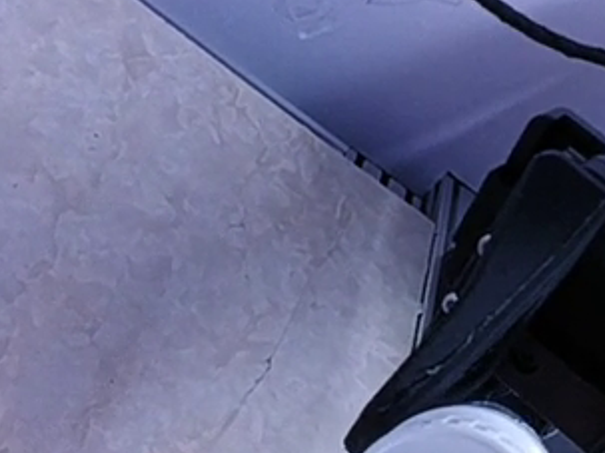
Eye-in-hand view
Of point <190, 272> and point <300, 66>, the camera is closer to point <190, 272>.
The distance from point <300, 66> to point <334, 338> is 30.3 cm.
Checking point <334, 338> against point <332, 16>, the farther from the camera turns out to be point <332, 16>.
